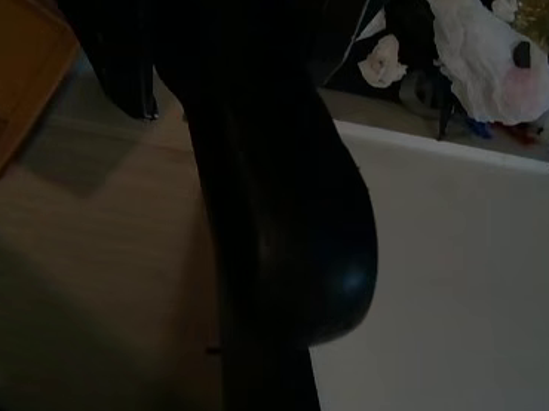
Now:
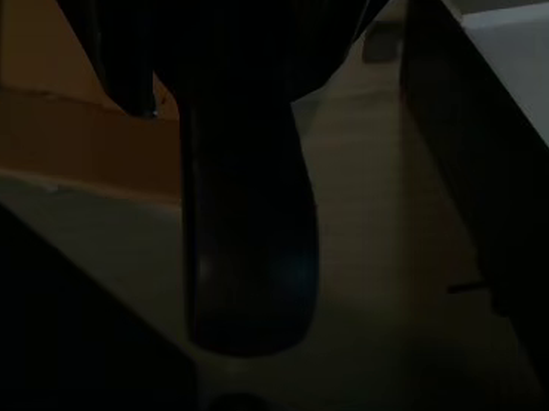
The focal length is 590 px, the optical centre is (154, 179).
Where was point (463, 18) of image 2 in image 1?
hidden
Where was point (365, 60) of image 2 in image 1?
[185, 118]
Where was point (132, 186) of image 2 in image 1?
out of view
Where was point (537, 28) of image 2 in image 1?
hidden
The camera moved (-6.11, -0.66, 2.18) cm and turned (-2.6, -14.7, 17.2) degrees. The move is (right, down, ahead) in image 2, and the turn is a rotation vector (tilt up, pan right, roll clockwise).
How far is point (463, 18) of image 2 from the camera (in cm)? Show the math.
Same point in image 1: hidden, so can't triangulate
Depth by eye ≈ 64.1 cm
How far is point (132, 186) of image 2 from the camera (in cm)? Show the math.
Same point in image 1: out of view, so can't triangulate
Depth by eye ≈ 71.4 cm
